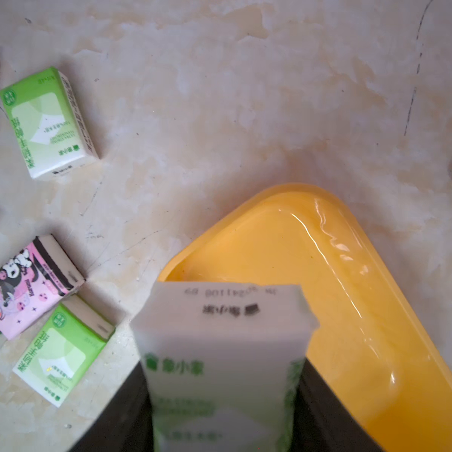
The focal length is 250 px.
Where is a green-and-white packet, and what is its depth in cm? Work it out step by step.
Pixel: (224, 333)
Opposite edges: (142, 366), (302, 366)
Span in the image = 302 - 142 = 160 px
Real span: about 4.5 cm
Distance from the camera = focal length * real span / span in the image = 250 * 4.5 / 160 = 7.0 cm
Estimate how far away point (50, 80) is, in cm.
20.9
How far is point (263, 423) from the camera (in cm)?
7.4
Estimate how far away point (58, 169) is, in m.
0.215
